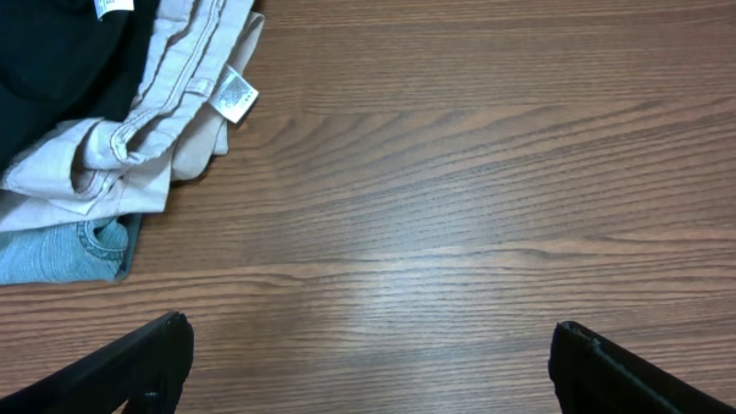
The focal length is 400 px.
If you cut the photo in half but wanted to keep the part of the black garment at [62, 58], which half would you keep, right or left? -> left
After flipping this image so left swaps with right, is the cloth at [82, 250] on the left or right? -> right
